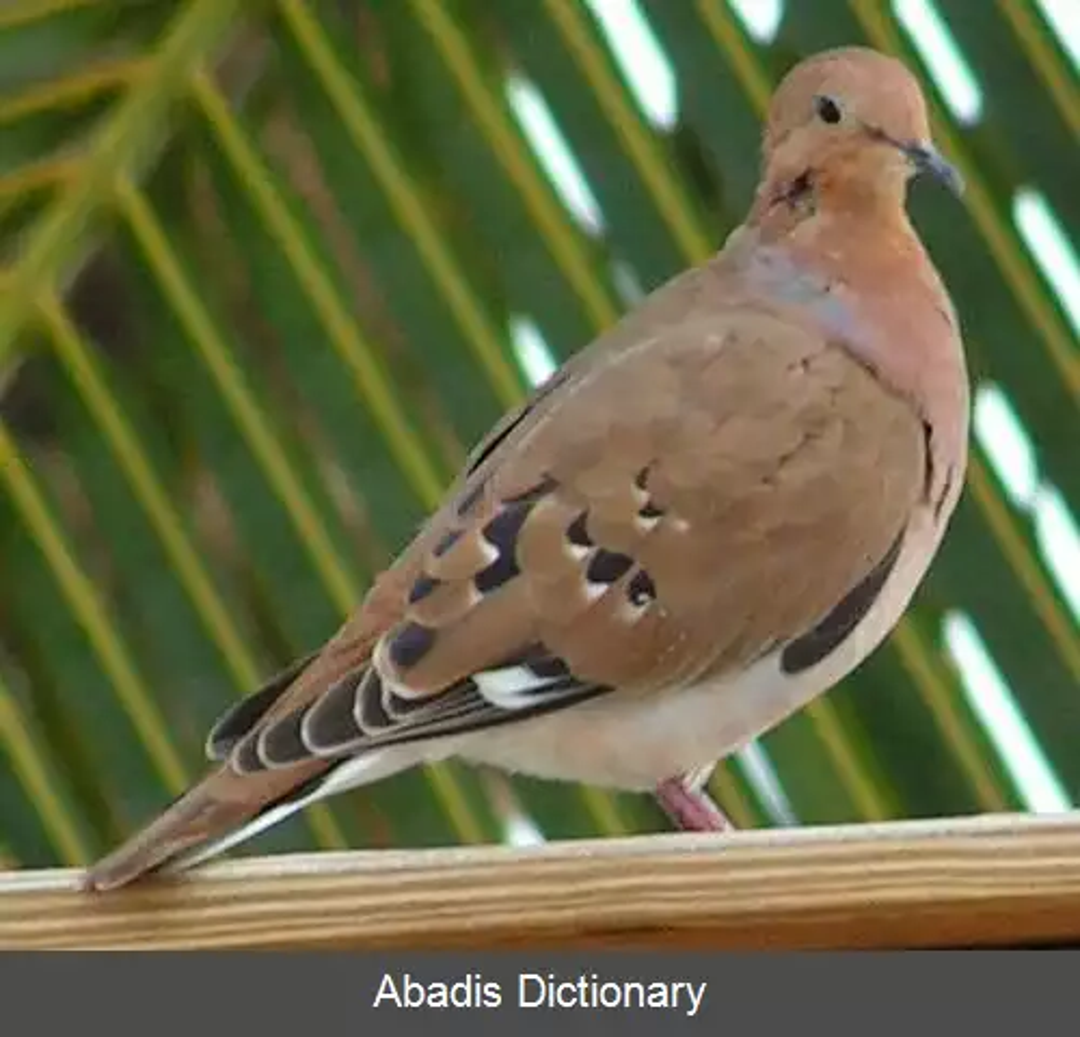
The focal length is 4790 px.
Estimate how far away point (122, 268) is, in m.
1.308
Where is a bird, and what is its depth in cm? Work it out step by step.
Pixel: (653, 515)
Opposite edges: (96, 891), (957, 191)
Size in pixels = √((957 − 96)² + (891 − 191)²) = 1110 px
Real size ≈ 26.0 cm
Depth = focal length × real size ÷ size in pixels = 4790 × 26.0 ÷ 1110 = 112.2 cm
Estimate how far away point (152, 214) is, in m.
1.302
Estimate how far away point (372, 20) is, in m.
1.323
